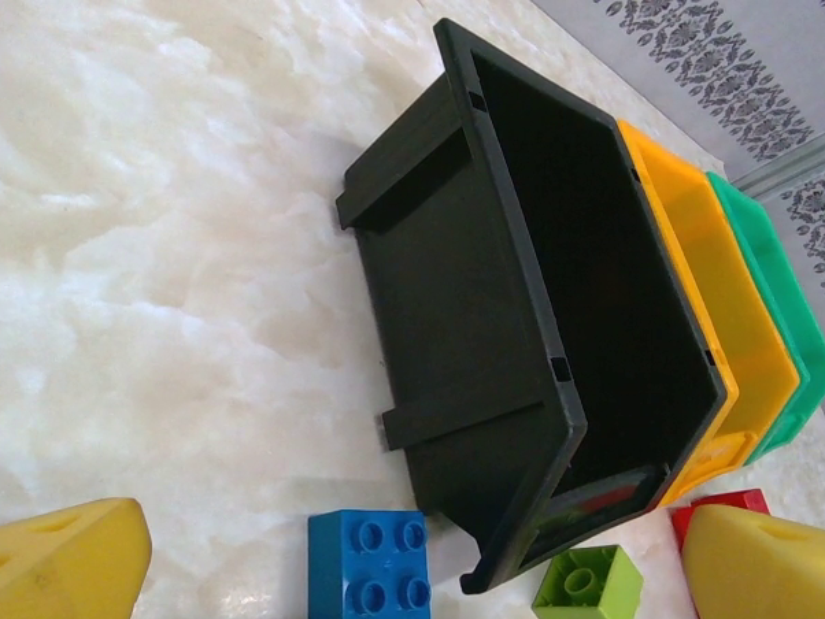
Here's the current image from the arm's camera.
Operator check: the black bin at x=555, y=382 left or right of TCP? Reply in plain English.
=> With respect to the fingers, the black bin at x=555, y=382 is located on the right.
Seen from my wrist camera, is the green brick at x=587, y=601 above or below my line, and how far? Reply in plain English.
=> To line the gripper up with the green brick at x=587, y=601 in its own frame, it must move 4.4 in down.
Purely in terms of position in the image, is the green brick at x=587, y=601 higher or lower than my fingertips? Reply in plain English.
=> The green brick at x=587, y=601 is lower in the image.
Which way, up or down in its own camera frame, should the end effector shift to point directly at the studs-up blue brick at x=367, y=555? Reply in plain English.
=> To point right at the studs-up blue brick at x=367, y=555, the image-frame shift for the gripper is down.
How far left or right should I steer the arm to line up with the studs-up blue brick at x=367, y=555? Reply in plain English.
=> Compared with the fingertips, the studs-up blue brick at x=367, y=555 sits off to the side by 0.5 in to the left.
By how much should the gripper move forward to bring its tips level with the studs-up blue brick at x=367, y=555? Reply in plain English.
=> Counting only the direction the gripper points, the studs-up blue brick at x=367, y=555 is ahead of the jaw tips by 1.6 in.
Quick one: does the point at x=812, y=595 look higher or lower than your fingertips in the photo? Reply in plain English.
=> In the photo, the point at x=812, y=595 appears lower than the fingertips.
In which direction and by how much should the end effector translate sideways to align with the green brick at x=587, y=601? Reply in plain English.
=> The side-to-side move that centers the gripper on the green brick at x=587, y=601 is 2.6 in to the right.
